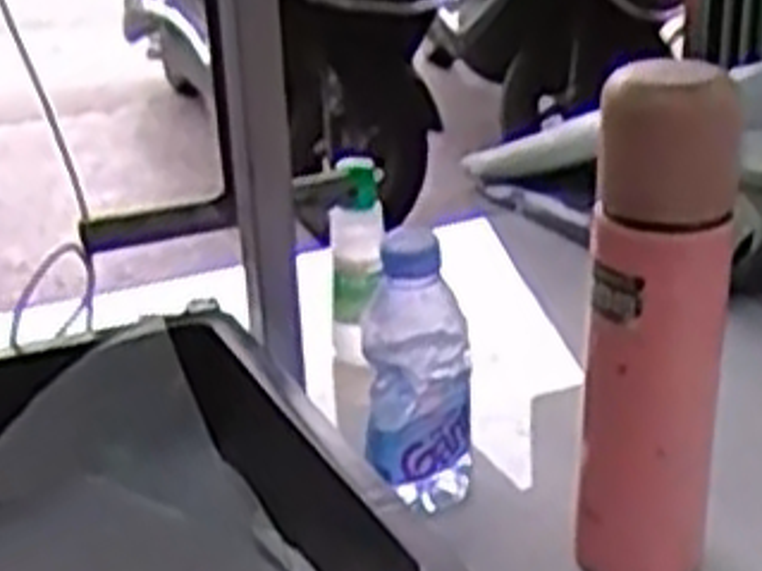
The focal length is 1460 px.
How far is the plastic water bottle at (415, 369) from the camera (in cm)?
78.9
